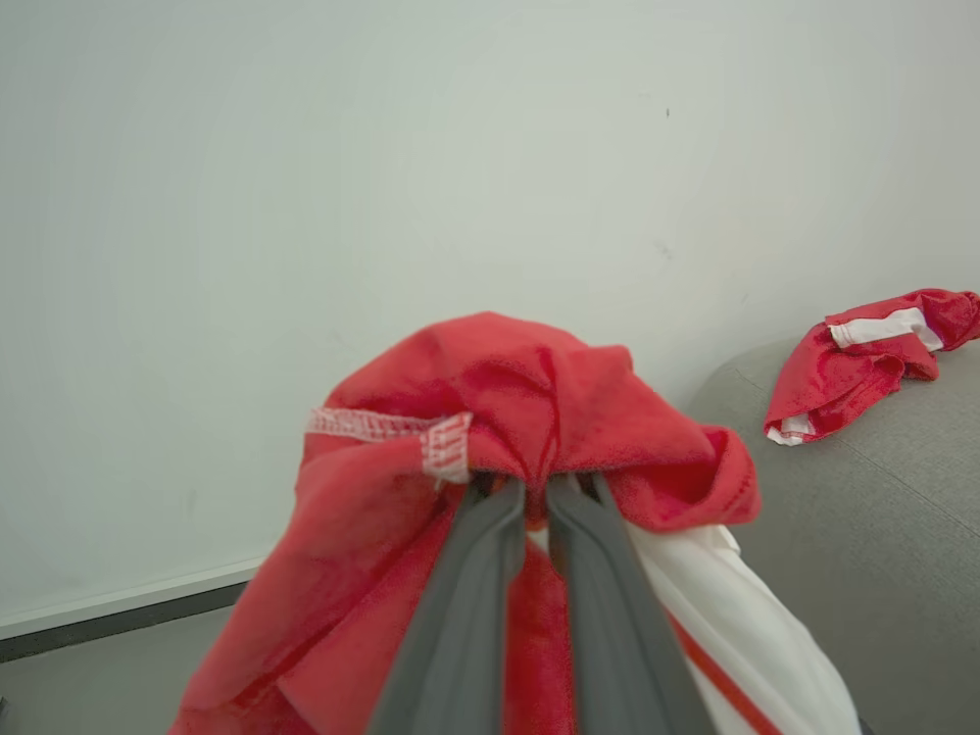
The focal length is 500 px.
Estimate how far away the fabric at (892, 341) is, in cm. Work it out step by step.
True span ≈ 24.5 cm
Edge pixels: (769, 407), (978, 296)
Apparent span = √((978 − 769)² + (407 − 296)²) = 237 px
Distance = focal length × true span ÷ apparent span = 500 × 24.5 ÷ 237 = 51.7 cm
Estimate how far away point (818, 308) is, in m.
0.837
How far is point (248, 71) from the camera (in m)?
0.435
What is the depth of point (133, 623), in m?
0.648
